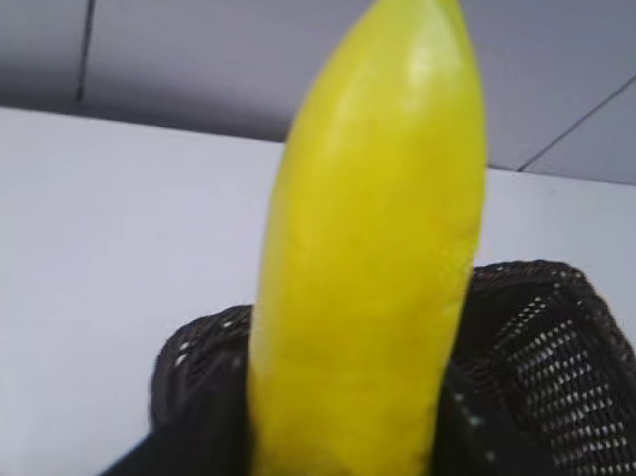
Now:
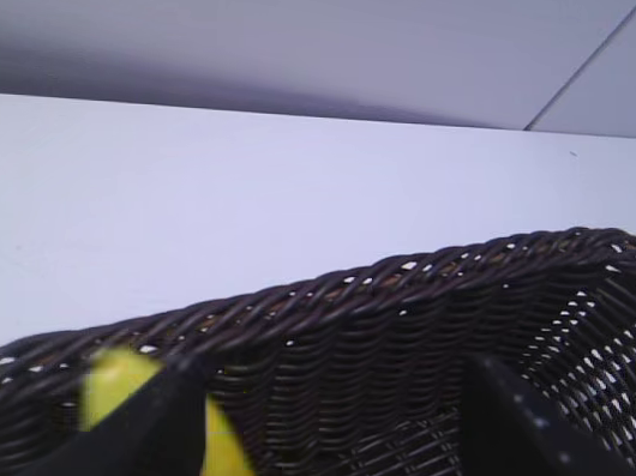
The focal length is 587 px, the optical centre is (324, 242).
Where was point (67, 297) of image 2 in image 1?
[217, 290]
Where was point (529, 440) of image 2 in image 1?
on the gripper
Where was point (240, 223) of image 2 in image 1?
hidden
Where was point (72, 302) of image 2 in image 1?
[220, 294]
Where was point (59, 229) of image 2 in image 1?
[210, 244]
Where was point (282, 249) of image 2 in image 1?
hidden
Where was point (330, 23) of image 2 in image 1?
hidden
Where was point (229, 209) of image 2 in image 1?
hidden
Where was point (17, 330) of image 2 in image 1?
[190, 309]
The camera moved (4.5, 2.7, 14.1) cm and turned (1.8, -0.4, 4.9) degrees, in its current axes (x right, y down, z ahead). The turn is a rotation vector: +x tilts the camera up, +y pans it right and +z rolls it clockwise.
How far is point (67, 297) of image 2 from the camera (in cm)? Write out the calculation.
Match in image 1: (217, 290)
Lens distortion: small
With the camera's turn undone = (217, 290) rotated by (-1.8, 0.4, -4.9) degrees = (226, 317)
Shift in x = 226 - 67 = 159 px
Pixels from centre = 226 - 324 = -98 px
Depth = (focal length · move right - pixels from centre · move ahead) / shift = (587 · 4.5 - (-98) · 14.1) / 159 = (2641.5 - (-1381.8)) / 159 = 4023.3 / 159 = 25.3 cm
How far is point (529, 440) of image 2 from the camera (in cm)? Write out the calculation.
Match in image 1: it moves with the camera, so can't triangulate
Depth by eye ≈ 8.9 cm
